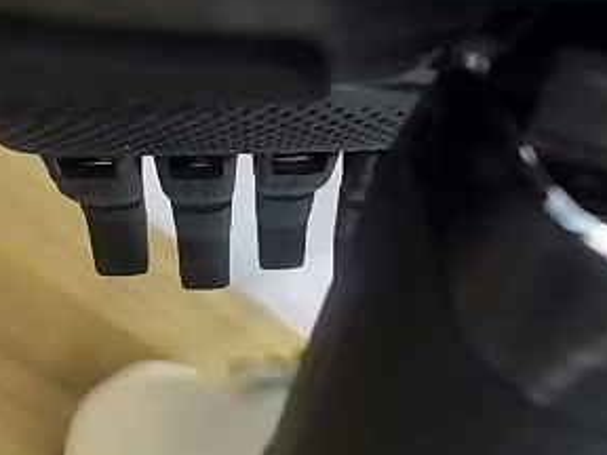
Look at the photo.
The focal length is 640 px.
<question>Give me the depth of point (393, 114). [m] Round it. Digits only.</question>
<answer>0.08</answer>
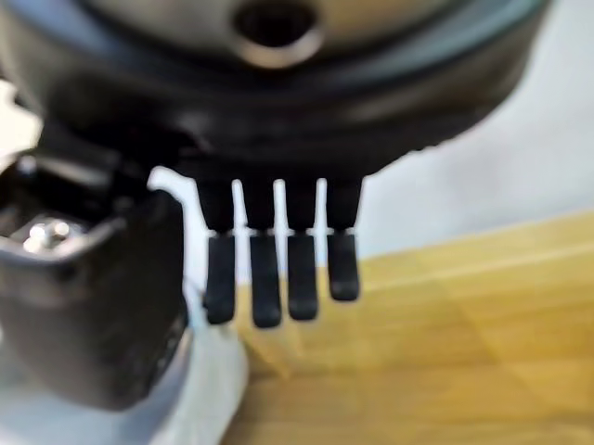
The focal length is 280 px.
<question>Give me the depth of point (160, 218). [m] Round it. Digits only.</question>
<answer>0.07</answer>
